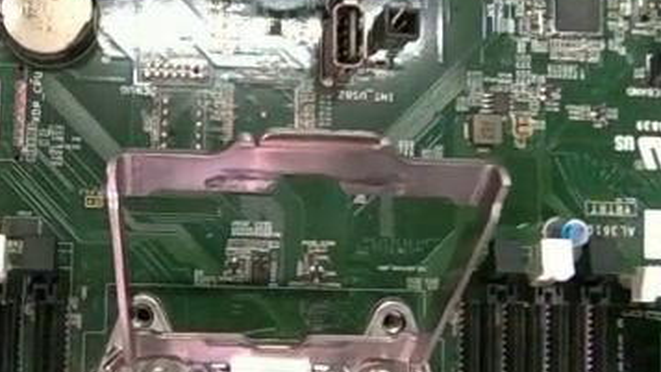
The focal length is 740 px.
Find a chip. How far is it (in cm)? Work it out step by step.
Location: (574, 0)
Edges: (554, 9), (602, 9)
Apparent size = 602 - 554 = 48 px
True size ≈ 1.2 cm
Depth = focal length · true size / apparent size = 740 · 1.2 / 48 = 18.5 cm
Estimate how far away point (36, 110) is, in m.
0.164
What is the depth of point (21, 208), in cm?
16.3
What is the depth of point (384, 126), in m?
0.169
